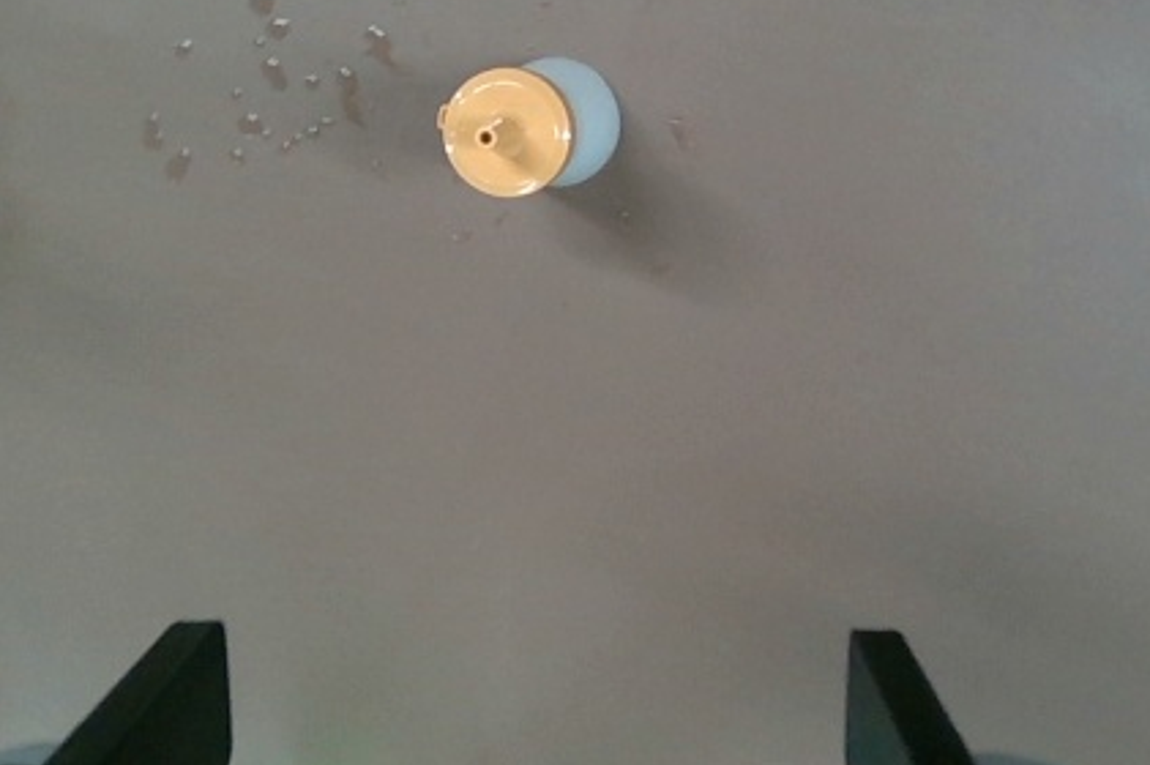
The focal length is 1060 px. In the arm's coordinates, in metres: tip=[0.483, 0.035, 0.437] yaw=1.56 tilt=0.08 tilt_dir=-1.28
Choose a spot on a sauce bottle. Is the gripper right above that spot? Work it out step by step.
Sauce bottle: at (528, 127)
Where the gripper would land: (649, 263)
Offset right in the image ≈ -0.044 m
Offset up in the image ≈ 0.079 m
Image right, in the arm's axes = (cos(yaw), sin(yaw)) = (cos(1.56), sin(1.56)) = (0.011, 1.000)
Image up, in the arm's axes = (-sin(yaw), cos(yaw)) = (-1.000, 0.011)
Move = offset right × image right + offset up × image up = -0.044 × (0.011, 1.000) + 0.079 × (-1.000, 0.011) = (-0.079, -0.043) m
Target = tip + move = (0.483, 0.035) + (-0.079, -0.043) = (0.404, -0.008) m
Distance to move = √((-0.079)² + (-0.043)²) = 0.090 m
Lined up (within 0.02 m)? 0.090 ≥ 0.02, so no
